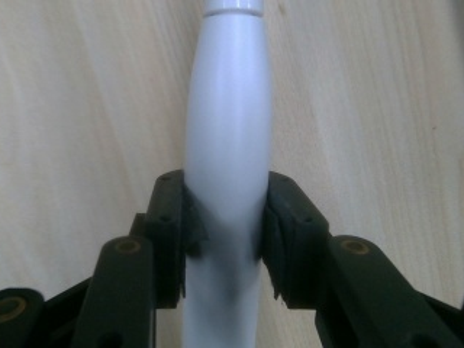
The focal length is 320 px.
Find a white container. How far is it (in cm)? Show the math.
Pixel: (229, 97)
Edge pixels: (184, 171), (267, 176)
Span in pixels = sqrt((267 - 184)^2 + (176 - 171)^2) = 83 px
Actual span ≈ 2.3 cm
Depth = focal length * actual span / span in pixels = 320 * 2.3 / 83 = 8.9 cm
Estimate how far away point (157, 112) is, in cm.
13.1
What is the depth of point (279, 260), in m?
0.08
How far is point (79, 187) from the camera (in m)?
0.14
